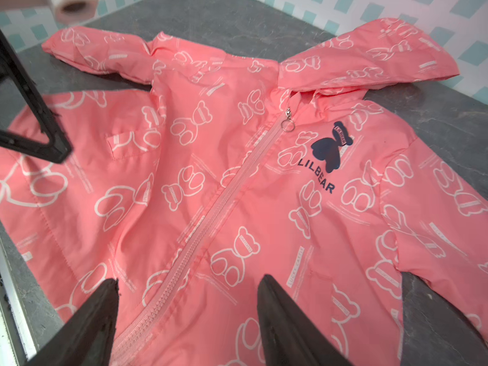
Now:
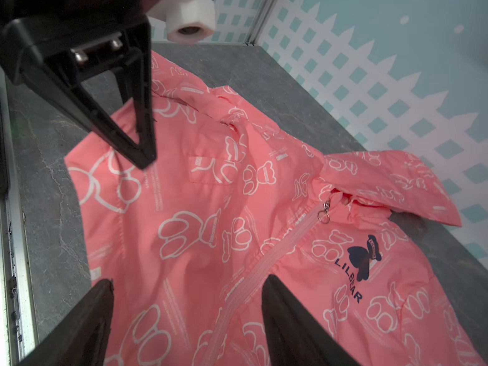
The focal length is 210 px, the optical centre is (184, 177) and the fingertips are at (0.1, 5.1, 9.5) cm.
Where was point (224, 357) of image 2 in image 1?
[187, 286]
